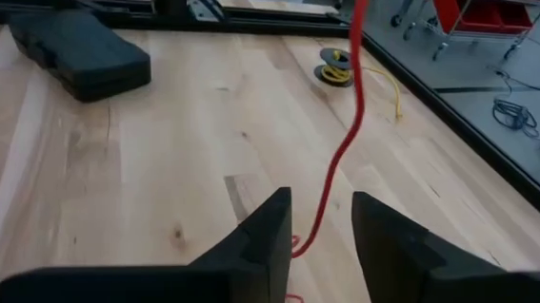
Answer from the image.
<question>Along its longest axis, how long is the black case near (79,41)? I need it in cm. Tell me briefly.</question>
<answer>Maybe 16cm.</answer>
<question>The black case near (79,41) is how far from the camera? I need it in cm. Tell me briefly.</question>
<answer>That's 36cm.</answer>
<question>Say which is nearer to the lens: the yellow-corded spool near (335,70) or the wooden counter near (178,158). Tell me briefly.</question>
<answer>The wooden counter is the nearer one.</answer>
